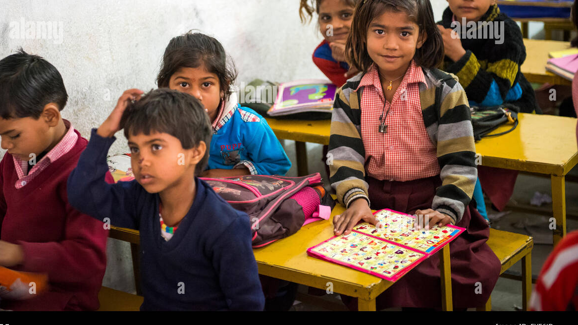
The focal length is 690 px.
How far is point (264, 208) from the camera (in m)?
2.02
